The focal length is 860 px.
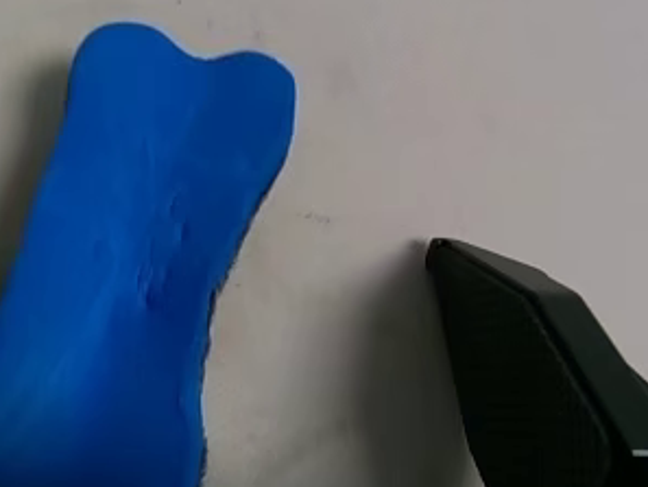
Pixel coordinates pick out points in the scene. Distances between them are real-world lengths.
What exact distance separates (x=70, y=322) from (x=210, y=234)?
23 mm

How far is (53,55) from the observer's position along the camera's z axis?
141 millimetres

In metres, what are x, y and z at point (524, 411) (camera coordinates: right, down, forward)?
(0.024, 0.020, 0.109)

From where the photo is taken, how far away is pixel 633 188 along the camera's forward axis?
0.165m

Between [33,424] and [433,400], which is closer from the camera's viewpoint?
[33,424]

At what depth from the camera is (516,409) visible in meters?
0.112

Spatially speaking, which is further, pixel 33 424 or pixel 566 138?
pixel 566 138

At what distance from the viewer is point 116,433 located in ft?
0.348

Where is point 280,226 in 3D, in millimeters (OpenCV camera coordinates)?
(-8, -3, 146)

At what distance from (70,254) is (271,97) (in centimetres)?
3.8

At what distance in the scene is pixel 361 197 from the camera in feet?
0.495

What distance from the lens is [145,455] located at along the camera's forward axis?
107 millimetres

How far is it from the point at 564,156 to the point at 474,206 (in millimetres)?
21

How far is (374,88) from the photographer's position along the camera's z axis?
0.513ft

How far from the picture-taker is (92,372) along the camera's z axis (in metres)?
0.107

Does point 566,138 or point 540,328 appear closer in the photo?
point 540,328

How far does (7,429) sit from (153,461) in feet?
0.061

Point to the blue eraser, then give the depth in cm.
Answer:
(118, 337), 11.0 cm
